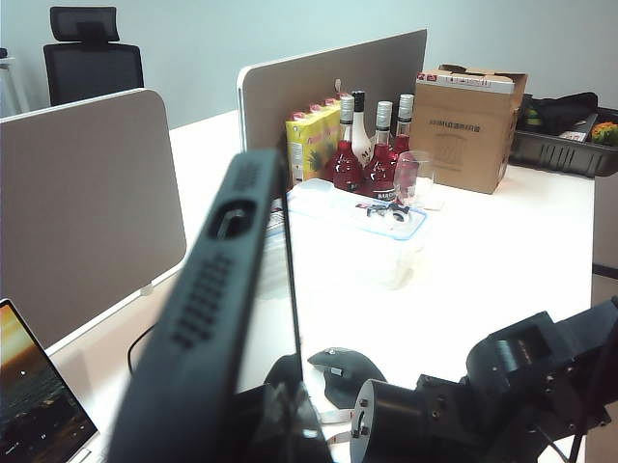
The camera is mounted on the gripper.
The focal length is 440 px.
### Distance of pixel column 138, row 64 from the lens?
89.3 in

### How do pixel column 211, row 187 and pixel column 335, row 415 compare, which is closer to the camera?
pixel column 335, row 415

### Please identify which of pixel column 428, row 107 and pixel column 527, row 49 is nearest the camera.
pixel column 428, row 107

